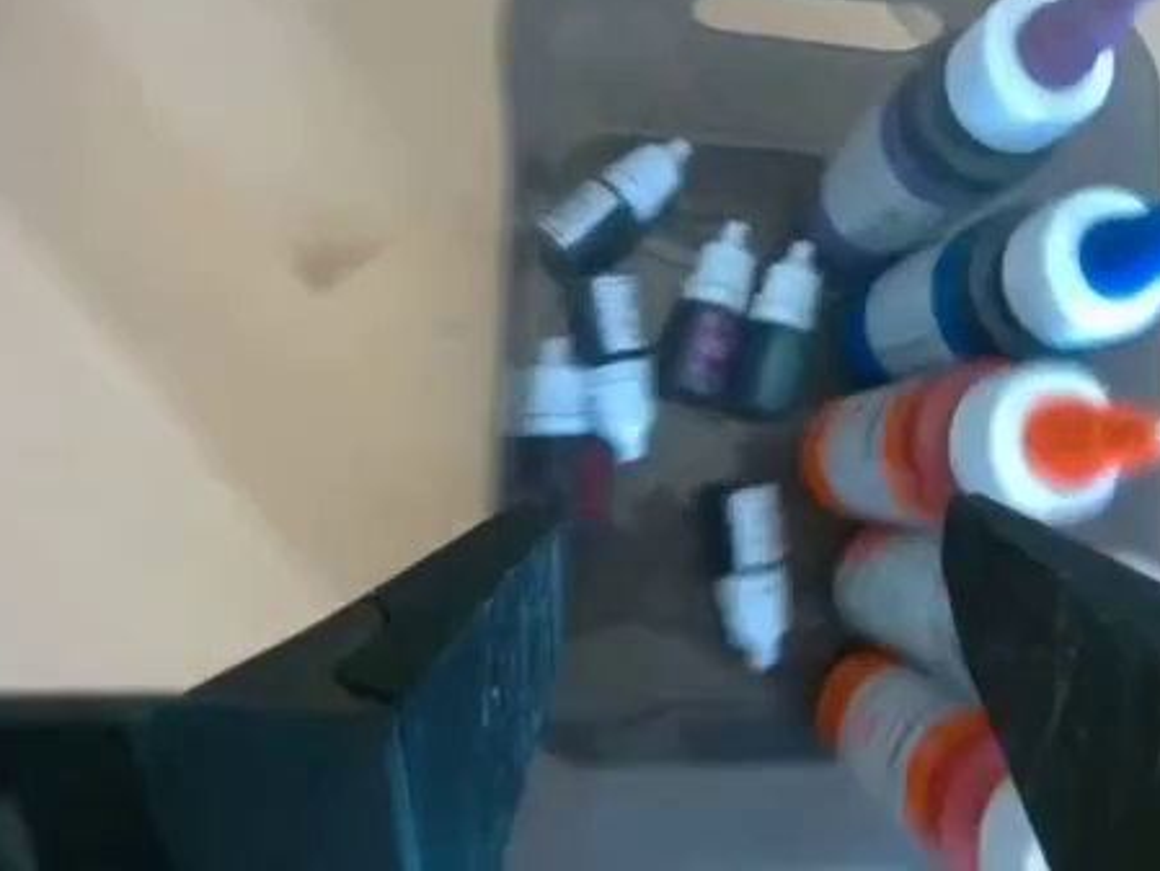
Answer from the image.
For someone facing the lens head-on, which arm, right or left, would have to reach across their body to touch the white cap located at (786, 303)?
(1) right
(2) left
1
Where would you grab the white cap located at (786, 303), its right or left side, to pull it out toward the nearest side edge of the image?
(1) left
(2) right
2
